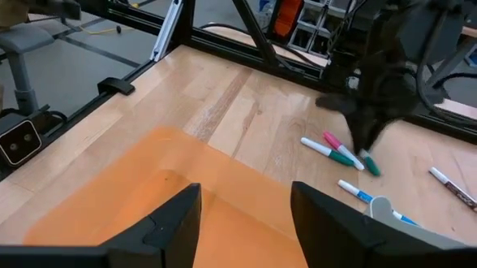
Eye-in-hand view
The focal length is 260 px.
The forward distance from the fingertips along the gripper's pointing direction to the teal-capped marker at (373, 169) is 28 centimetres.
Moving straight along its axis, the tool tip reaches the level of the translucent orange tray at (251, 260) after 13 centimetres.
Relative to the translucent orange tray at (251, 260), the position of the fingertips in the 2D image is higher.
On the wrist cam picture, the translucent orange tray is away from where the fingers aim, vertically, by 16 centimetres down.
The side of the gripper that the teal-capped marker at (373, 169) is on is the right.
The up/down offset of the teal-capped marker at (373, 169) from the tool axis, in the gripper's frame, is 12 centimetres down.
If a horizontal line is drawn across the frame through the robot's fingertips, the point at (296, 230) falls below it.
